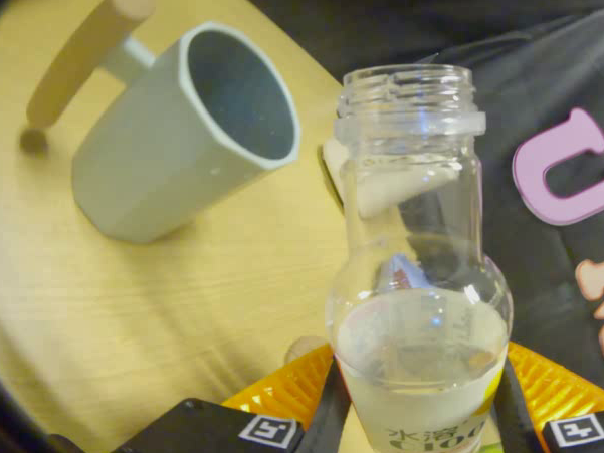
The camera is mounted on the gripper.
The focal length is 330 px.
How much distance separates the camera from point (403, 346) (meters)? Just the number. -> 0.087
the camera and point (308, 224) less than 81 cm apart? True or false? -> true
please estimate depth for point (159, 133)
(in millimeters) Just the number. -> 121
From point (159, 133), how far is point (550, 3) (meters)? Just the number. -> 1.352
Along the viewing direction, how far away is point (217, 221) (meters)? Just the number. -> 0.285
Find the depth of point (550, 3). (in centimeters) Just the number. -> 66.3
